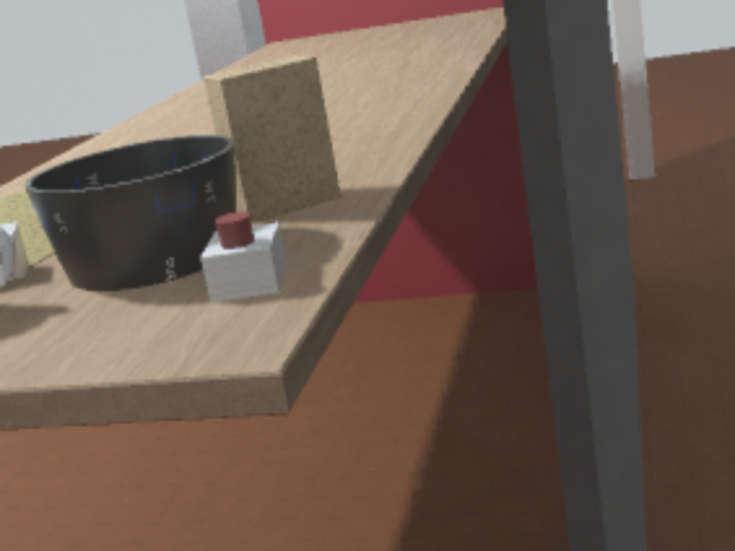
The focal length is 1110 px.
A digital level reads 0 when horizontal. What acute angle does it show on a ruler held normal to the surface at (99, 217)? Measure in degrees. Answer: 9
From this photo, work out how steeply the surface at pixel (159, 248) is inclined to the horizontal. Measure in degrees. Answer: 79
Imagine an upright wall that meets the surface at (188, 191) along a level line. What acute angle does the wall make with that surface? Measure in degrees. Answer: 8
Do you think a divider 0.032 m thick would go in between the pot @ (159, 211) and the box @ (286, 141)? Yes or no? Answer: No.
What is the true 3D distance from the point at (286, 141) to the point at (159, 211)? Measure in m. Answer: 0.189
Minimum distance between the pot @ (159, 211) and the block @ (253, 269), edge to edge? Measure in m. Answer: 0.021
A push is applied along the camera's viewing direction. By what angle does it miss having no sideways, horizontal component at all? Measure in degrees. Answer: 72
